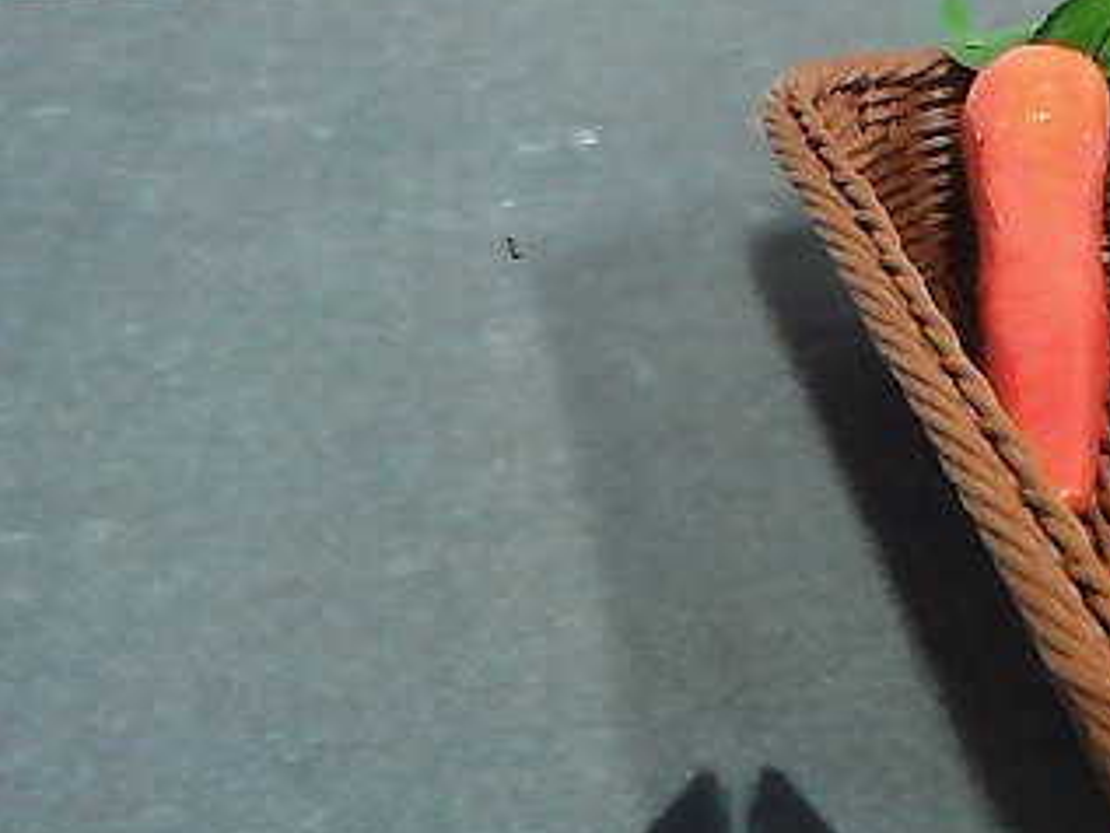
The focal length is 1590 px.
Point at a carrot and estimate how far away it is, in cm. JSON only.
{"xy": [1038, 106], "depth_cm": 38.8}
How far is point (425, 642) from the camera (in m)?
0.327
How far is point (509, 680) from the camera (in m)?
0.317
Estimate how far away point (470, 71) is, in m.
0.605
